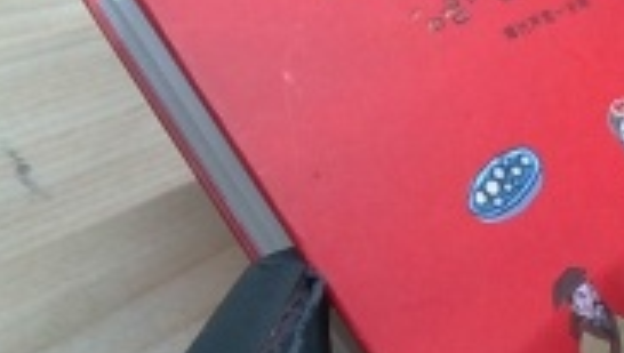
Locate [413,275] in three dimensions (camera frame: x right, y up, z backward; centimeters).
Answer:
(1.3, -1.2, -9.1)

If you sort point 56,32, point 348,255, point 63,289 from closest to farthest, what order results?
point 348,255
point 63,289
point 56,32

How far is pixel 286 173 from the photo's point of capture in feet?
0.305

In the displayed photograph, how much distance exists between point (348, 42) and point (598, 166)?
0.040 metres

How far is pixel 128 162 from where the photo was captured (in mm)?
180

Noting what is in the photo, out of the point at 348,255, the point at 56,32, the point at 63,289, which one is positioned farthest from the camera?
the point at 56,32

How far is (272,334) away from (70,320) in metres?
0.092

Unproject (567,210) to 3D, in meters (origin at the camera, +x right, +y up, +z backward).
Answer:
(0.035, -0.005, -0.098)

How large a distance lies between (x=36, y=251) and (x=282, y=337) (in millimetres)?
103

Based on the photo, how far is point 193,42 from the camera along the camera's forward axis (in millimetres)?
98

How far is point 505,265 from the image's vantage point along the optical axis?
94 mm

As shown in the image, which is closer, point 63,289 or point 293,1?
point 293,1

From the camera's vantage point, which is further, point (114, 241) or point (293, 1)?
point (114, 241)

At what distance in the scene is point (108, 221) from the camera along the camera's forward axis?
170 millimetres

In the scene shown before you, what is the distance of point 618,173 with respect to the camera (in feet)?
0.343

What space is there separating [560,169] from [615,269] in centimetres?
1.6

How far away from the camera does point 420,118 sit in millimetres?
99

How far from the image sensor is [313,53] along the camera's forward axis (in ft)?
0.328

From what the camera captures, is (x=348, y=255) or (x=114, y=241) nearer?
(x=348, y=255)

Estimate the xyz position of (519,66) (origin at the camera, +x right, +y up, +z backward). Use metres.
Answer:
(0.031, 0.016, -0.108)

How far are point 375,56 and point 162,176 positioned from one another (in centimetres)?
8.9

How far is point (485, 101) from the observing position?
0.102m

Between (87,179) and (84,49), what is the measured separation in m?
0.040
